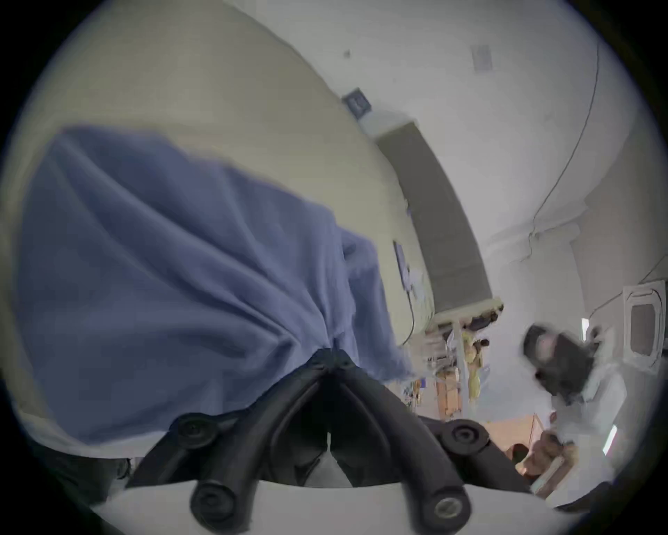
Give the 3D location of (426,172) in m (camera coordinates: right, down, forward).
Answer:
(0.490, -0.511, 0.906)

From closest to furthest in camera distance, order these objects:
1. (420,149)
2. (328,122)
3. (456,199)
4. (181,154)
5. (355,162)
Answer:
(181,154)
(328,122)
(355,162)
(456,199)
(420,149)

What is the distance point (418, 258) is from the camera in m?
0.780

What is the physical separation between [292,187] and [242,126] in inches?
3.74

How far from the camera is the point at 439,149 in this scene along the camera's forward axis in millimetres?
1302

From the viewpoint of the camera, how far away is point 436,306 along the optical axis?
0.789 m

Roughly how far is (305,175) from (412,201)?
2.720ft

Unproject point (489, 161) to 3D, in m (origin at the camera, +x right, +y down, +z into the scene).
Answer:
(1.554, -1.070, 1.386)

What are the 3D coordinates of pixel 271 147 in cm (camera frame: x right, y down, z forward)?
(-7.5, -14.4, 20.0)

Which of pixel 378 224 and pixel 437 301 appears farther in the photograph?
pixel 437 301

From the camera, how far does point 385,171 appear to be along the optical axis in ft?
2.683

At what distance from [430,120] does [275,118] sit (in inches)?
55.25

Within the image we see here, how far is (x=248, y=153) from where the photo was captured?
0.166 metres

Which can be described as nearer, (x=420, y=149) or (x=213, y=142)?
(x=213, y=142)

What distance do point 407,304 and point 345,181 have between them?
397 millimetres

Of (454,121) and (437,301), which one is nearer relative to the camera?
(437,301)

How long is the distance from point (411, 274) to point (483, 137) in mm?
1605

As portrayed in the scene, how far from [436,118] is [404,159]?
21.59 inches

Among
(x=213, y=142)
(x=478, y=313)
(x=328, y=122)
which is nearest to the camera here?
(x=213, y=142)

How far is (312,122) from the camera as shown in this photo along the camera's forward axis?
324 mm

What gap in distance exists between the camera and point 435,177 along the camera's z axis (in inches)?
34.45

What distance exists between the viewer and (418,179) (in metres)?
0.924

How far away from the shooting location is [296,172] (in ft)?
0.769
